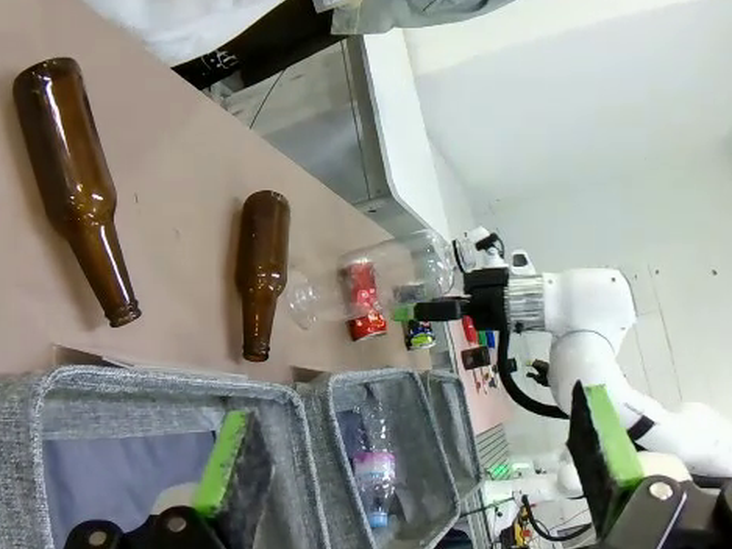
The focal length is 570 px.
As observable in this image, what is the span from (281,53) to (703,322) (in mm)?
2920

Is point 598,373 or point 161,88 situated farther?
point 598,373

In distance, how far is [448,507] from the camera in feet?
2.402

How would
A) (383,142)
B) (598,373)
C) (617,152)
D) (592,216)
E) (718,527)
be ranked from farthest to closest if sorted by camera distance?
(592,216)
(617,152)
(383,142)
(598,373)
(718,527)

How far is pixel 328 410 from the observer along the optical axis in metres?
0.523

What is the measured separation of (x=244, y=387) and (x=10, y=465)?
7.96 inches

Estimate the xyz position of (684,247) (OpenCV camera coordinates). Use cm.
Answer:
(193.8, -16.0, 306.3)

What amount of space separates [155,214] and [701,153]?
344.1 centimetres

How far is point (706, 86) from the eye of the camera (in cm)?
223.2

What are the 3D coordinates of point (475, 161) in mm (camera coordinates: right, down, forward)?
(558, -581, 2818)

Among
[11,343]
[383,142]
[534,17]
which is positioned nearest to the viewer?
[11,343]

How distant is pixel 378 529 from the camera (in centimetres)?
68.6

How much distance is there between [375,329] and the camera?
88.2cm

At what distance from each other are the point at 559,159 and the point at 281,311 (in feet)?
8.525

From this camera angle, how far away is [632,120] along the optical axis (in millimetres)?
2543

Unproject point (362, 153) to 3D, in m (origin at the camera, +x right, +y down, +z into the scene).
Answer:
(-0.009, -0.286, 1.313)

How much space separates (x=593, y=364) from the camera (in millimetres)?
673

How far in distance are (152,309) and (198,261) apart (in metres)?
0.093

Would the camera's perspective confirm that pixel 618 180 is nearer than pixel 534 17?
No

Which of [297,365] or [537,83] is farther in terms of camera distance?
[537,83]

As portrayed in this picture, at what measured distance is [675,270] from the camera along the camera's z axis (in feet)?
10.090

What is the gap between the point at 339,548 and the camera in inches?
19.57

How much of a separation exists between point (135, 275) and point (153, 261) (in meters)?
0.032
